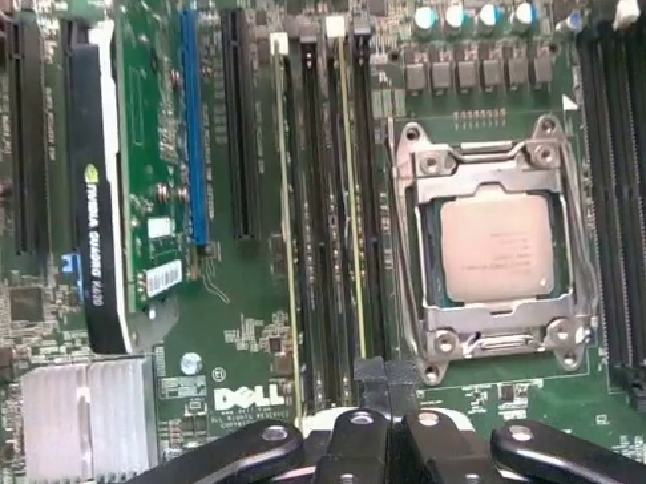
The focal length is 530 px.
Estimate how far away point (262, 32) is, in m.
0.211
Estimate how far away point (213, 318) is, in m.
0.205
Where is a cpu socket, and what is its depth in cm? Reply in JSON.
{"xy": [496, 270], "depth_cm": 20.4}
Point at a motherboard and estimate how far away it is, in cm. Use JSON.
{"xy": [372, 117], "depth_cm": 20.9}
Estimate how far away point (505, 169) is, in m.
0.208
